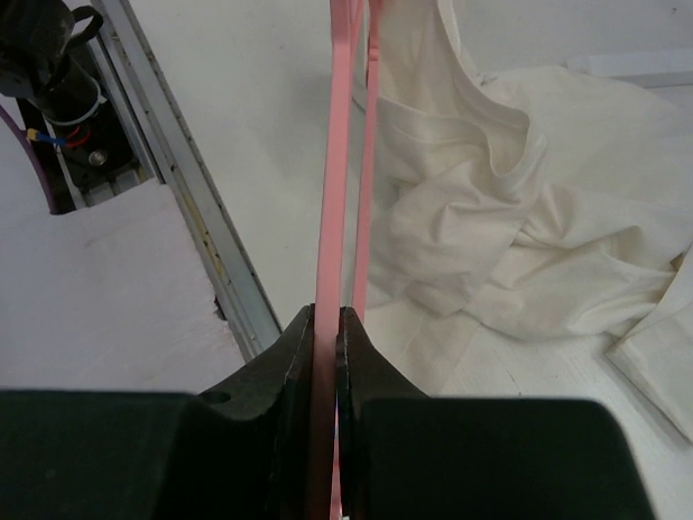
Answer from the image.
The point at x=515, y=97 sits 39.6 centimetres from the camera.
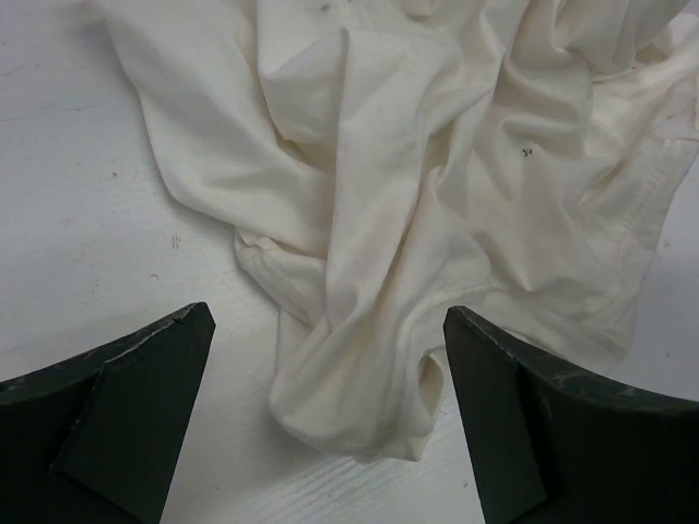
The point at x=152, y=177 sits 21.6 centimetres from the camera.
